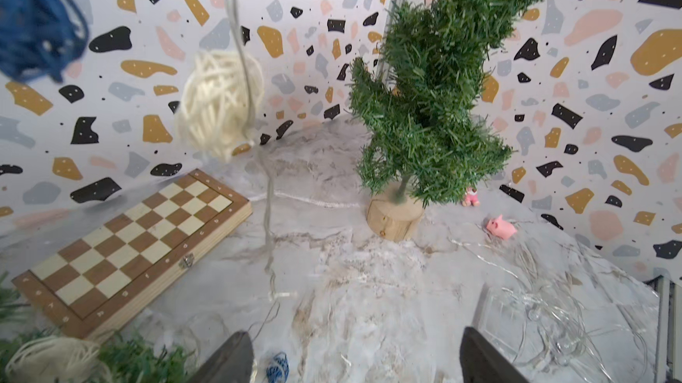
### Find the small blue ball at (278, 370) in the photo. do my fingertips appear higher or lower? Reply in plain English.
The fingertips are higher in the photo.

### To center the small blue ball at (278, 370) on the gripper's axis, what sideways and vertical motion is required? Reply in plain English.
In the gripper's own frame, pointing the fingers straight at the small blue ball at (278, 370) calls for a shift of 9.0 cm to the left and 21.5 cm down.

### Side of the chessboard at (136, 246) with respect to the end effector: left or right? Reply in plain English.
Relative to my fingers, the chessboard at (136, 246) is on my left.

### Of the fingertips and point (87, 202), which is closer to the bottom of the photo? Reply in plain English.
The fingertips are nearer the bottom of the photo than point (87, 202).

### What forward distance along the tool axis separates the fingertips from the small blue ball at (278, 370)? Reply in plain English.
For the fingertips to be even with the small blue ball at (278, 370), the arm must advance 12.0 cm.

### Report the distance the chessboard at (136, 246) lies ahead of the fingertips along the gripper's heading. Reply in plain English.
To be level with the chessboard at (136, 246), the gripper must still advance 21.6 cm.

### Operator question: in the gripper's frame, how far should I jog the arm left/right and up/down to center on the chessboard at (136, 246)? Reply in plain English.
Aligning the claw with the chessboard at (136, 246) in gripper coordinates takes 29.0 cm to the left and 12.5 cm down.

